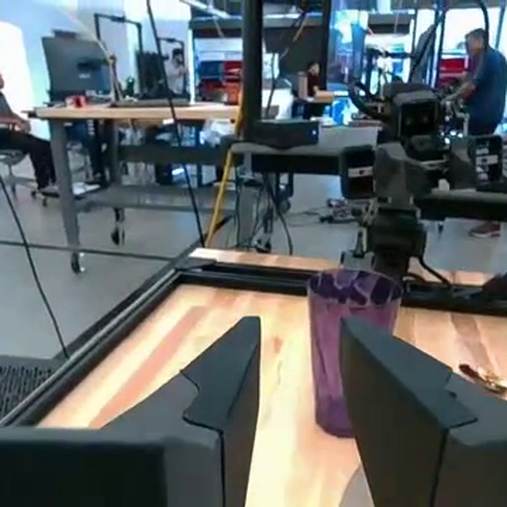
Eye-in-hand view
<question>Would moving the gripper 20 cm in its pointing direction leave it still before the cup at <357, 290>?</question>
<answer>yes</answer>
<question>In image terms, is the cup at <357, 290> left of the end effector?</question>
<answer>no</answer>
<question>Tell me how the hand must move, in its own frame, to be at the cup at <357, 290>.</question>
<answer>8.7 cm to the right, then 13.7 cm down, then 33.5 cm forward</answer>
